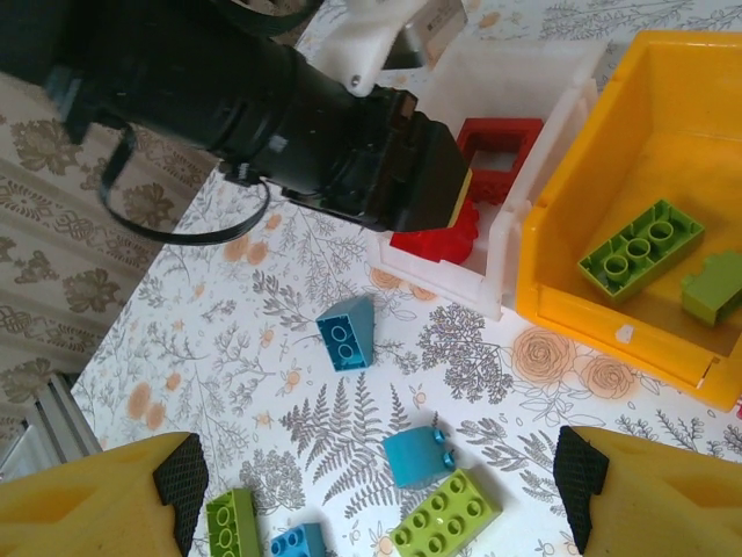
- If this photo were placed immediately to the left of another photo, would the lime green studded plastic brick @ <712, 293> be closer to the join than to this photo's outer edge?
- Yes
- As the camera sees it, are both 'the gripper isn't left of the lime green studded plastic brick @ <712, 293>' and 'the lime green studded plastic brick @ <712, 293> isn't right of the gripper' true?
- No
